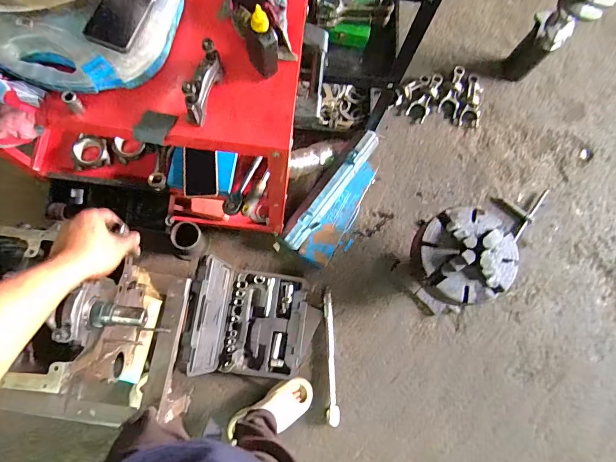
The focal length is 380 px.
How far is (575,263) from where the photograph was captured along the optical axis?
1.470m

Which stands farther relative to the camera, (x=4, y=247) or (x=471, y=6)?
(x=471, y=6)

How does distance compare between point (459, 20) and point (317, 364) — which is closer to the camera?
point (317, 364)

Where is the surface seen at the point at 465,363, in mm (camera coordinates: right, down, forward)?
(552, 468, 1347)

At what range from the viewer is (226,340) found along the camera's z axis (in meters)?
1.229

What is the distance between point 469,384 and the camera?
52.38 inches

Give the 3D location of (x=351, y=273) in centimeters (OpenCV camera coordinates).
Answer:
(15.0, 15.2, 135.7)

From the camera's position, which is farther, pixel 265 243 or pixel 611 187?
pixel 611 187

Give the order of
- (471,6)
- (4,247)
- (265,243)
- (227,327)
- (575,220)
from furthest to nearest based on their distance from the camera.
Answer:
(471,6), (575,220), (265,243), (227,327), (4,247)

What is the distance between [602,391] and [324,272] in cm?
106.7

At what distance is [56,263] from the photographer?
410mm

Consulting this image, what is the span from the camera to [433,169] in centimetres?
151.3

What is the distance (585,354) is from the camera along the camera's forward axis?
138.8cm

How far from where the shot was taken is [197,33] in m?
0.738

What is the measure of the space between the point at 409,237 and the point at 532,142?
2.155 ft

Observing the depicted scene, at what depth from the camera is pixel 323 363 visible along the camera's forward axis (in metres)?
1.270

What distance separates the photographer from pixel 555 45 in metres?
1.372

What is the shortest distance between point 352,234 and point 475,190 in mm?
518

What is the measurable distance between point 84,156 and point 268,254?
0.640m

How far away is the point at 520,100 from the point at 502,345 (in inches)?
38.46

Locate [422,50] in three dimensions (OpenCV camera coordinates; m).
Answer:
(0.452, -0.716, 1.584)

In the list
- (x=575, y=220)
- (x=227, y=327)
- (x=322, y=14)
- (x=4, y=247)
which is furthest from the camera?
(x=575, y=220)

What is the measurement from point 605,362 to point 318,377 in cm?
103.9
